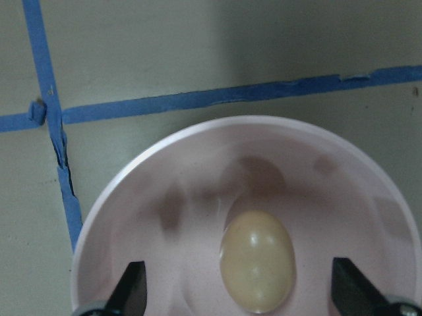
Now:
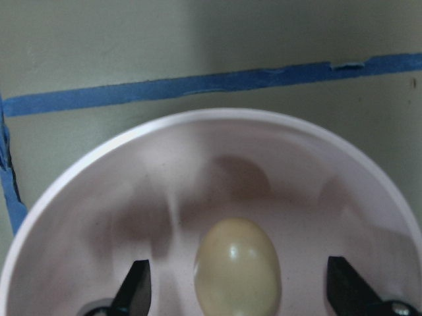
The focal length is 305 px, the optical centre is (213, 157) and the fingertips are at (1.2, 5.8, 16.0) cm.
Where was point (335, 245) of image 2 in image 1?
[346, 237]
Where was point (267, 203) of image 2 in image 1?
[284, 198]
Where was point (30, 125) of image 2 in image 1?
[83, 131]
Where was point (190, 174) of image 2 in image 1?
[217, 172]
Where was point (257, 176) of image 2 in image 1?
[275, 174]
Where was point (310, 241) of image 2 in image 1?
[323, 233]
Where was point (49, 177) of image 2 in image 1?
[98, 174]
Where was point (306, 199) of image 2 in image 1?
[319, 195]
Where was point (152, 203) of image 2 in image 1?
[185, 196]
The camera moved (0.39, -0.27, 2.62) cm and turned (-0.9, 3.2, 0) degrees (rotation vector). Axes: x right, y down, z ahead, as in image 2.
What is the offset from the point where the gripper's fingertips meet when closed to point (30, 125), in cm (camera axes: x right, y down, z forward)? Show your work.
In image 1: (83, 131)
Lens distortion: small
Without the rotation = (83, 131) rotated by (0.9, -3.2, 0) degrees = (62, 125)
Parallax in x = 62 - 30 = 32 px
Pixels from centre = 62 - 213 = -151 px
Depth = (focal length · move right - pixels from centre · move ahead) / parallax = (305 · 0.39 - (-151) · 2.62) / 32 = (118.95 - (-395.62)) / 32 = 514.57 / 32 = 16.1 cm
Right of the camera = (x - centre x) · depth / focal length = (30 - 213) · 16.1 / 305 = -9.7 cm
Down from the camera = (y - centre y) · depth / focal length = (125 - 157) · 16.1 / 305 = -1.7 cm
Offset = (right, down, depth) - fingertips = (-9.7, -1.7, 16.1) - (1.2, 5.8, 16.0) = (-10.9, -7.5, 0.1) cm
If I closed now, would that point be between the fingertips? no
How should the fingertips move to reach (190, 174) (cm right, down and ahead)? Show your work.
In image 1: (217, 172)
Lens distortion: small
Without the rotation = (217, 172) rotated by (0.9, -3.2, 0) degrees = (200, 167)
Parallax in x = 200 - 190 = 10 px
Pixels from centre = 200 - 213 = -13 px
Depth = (focal length · move right - pixels from centre · move ahead) / parallax = (305 · 0.39 - (-13) · 2.62) / 10 = (118.95 - (-34.06)) / 10 = 153.01 / 10 = 15.3 cm
Right of the camera = (x - centre x) · depth / focal length = (190 - 213) · 15.3 / 305 = -1.2 cm
Down from the camera = (y - centre y) · depth / focal length = (174 - 157) · 15.3 / 305 = 0.9 cm
Offset = (right, down, depth) - fingertips = (-1.2, 0.9, 15.3) - (1.2, 5.8, 16.0) = (-2.4, -4.9, -0.7) cm
If I closed now, would that point be between the fingertips? no
